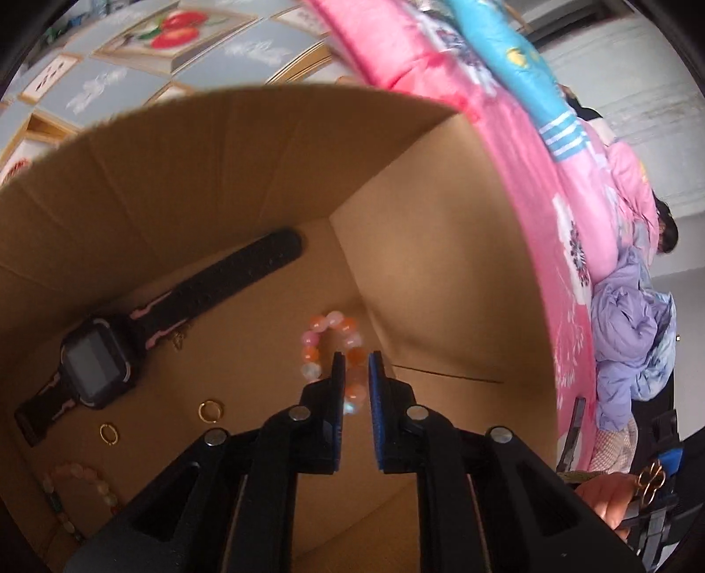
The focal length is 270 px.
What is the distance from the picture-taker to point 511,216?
3.04 inches

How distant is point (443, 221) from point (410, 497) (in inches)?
7.76

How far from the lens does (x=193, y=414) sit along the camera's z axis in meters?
0.120

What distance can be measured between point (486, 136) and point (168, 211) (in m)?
0.294

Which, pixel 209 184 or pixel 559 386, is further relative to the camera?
pixel 559 386

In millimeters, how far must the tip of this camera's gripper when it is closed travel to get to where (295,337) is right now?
42

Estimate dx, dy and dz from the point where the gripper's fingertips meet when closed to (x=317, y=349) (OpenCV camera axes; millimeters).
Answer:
(-21, -4, 27)

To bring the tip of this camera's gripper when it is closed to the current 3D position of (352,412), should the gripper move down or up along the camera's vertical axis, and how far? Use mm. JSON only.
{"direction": "down", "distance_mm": 40}

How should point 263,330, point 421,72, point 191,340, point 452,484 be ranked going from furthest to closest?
point 421,72, point 263,330, point 191,340, point 452,484

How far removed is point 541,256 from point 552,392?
0.732ft

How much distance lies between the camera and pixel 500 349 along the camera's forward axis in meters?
0.102

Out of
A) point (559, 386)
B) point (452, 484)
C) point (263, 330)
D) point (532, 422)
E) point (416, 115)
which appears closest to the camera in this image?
point (452, 484)

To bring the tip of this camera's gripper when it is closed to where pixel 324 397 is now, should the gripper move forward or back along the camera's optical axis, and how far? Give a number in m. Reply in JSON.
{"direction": "back", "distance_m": 0.045}

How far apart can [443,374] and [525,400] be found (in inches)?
2.02

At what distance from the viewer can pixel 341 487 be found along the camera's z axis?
15.7 cm

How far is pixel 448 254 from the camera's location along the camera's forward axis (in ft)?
0.350

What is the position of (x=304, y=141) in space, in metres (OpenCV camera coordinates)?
(-0.014, -0.044, 0.067)

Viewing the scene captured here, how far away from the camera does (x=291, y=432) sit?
0.216 ft

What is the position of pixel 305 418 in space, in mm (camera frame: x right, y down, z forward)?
(-14, 35, 71)

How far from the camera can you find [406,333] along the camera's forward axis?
15.4 cm

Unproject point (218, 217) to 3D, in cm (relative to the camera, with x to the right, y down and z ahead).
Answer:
(-5.1, -3.0, 9.1)

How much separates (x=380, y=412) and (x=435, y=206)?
0.261 ft

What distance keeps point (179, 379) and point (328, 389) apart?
91 mm

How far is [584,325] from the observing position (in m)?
0.352

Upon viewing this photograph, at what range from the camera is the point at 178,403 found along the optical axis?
11.7cm

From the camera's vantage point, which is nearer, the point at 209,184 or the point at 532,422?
the point at 209,184

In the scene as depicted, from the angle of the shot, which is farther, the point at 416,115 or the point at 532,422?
the point at 532,422
